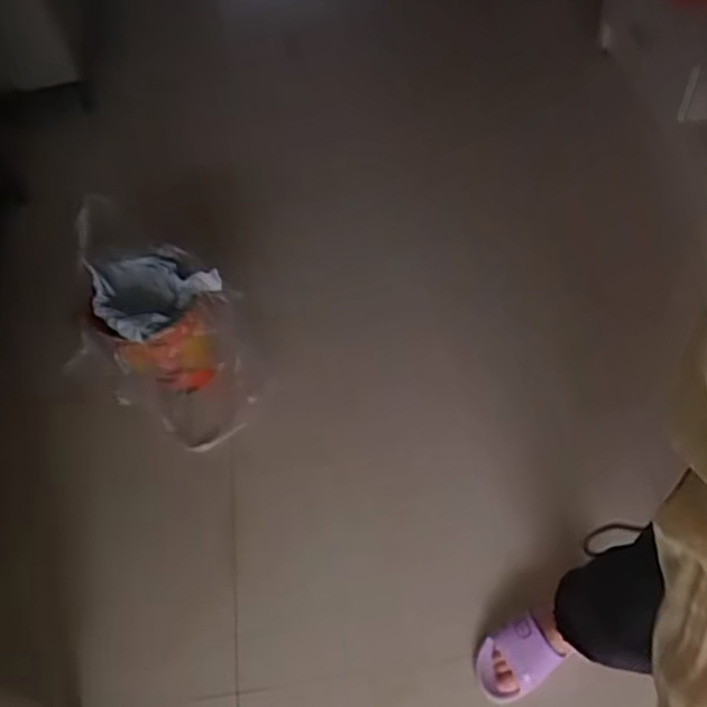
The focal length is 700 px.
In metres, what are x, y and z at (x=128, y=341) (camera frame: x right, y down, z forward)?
(-0.421, -0.022, 1.309)

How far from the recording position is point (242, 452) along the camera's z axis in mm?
1442

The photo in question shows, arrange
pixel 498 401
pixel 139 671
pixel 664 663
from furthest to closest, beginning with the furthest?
1. pixel 498 401
2. pixel 139 671
3. pixel 664 663

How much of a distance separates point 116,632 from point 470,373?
119.0cm

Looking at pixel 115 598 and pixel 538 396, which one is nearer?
pixel 115 598

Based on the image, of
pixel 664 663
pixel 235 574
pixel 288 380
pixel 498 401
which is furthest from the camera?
pixel 498 401

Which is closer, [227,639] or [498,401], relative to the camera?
[227,639]

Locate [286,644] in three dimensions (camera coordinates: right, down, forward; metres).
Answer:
(-0.115, 0.502, 1.206)

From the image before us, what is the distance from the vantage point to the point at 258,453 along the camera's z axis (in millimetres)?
1450

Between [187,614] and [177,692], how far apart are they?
135 millimetres

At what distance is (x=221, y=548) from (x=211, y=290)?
50.2 cm

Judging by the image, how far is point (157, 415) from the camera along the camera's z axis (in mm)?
1442

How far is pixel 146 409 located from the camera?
1423 mm

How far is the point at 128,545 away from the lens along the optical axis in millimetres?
1309

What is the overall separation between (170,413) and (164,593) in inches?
14.23

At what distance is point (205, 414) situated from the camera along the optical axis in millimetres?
1469

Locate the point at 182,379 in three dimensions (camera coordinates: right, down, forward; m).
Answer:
(-0.346, 0.053, 1.415)

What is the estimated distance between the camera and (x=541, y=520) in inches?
73.88

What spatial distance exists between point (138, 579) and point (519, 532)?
1021 millimetres

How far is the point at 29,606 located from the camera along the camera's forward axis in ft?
4.604

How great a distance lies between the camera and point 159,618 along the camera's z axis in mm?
1234

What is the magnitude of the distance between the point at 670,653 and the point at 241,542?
115.6 centimetres

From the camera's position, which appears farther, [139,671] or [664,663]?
[139,671]
